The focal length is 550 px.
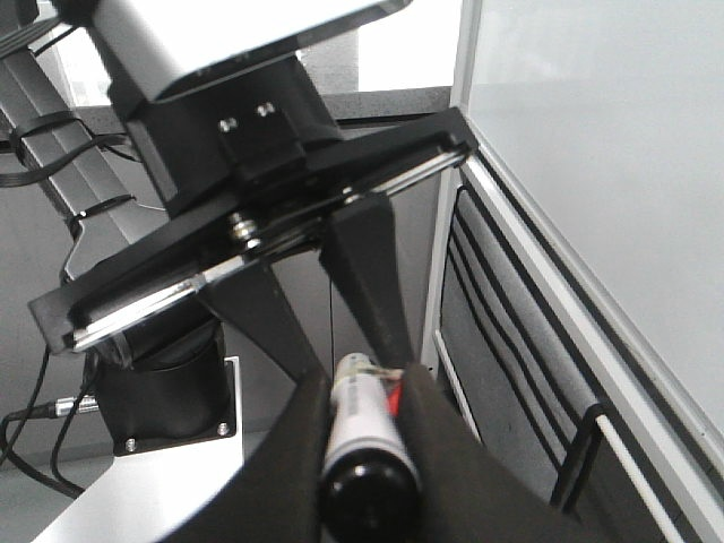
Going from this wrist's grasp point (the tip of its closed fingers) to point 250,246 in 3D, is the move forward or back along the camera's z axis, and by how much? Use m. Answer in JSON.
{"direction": "forward", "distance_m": 0.051}

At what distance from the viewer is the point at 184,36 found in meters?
0.120

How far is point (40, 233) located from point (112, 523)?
55.5 cm

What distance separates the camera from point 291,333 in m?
0.172

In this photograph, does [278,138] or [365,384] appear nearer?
[365,384]

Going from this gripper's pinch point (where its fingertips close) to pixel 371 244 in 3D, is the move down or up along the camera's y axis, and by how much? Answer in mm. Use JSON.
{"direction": "up", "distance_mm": 37}

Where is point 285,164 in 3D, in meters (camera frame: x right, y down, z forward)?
(-0.023, -0.027, 0.159)

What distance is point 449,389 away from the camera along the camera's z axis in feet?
3.266

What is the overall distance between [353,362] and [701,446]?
12.68 inches

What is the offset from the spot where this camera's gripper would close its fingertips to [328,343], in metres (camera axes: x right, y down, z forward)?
(-0.075, 0.131, 0.958)

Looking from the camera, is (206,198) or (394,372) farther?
(206,198)

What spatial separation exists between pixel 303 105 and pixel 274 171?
29mm

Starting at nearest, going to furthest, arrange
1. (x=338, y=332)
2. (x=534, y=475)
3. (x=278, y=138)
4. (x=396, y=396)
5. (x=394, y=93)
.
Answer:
(x=396, y=396), (x=278, y=138), (x=534, y=475), (x=394, y=93), (x=338, y=332)

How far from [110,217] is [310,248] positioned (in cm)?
22.2

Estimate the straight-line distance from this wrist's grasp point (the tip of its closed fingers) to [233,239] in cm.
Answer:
7.6

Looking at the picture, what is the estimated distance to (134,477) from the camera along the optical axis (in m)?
0.409

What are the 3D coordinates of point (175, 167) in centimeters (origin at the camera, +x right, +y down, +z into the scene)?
(-5.7, -2.8, 16.7)

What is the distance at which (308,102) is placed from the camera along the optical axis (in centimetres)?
17.7

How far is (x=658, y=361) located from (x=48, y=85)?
467 mm

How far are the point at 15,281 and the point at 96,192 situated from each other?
0.596 m

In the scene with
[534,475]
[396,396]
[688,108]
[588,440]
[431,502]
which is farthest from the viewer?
[534,475]

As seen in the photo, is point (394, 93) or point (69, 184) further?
point (394, 93)

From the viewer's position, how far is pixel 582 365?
1.653ft

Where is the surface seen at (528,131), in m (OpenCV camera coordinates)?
(0.165, -0.131, 0.568)

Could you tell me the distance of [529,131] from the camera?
56.5cm

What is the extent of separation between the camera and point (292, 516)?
2.58 inches

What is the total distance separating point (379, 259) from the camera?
0.182 meters
